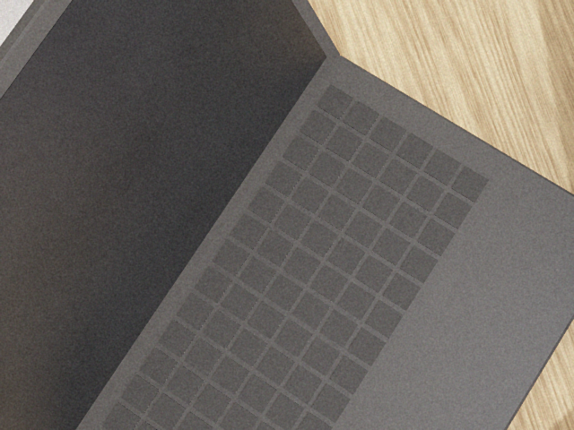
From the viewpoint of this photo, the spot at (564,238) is 43.2 centimetres away.
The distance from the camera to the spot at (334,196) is 44.3 centimetres.
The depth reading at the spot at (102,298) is 39.1 centimetres.
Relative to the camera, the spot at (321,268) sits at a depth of 43.8 centimetres.
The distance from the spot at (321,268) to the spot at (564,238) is 14.3 centimetres.
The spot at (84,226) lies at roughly 35.8 centimetres from the camera.
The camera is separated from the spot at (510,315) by 42.7 centimetres.
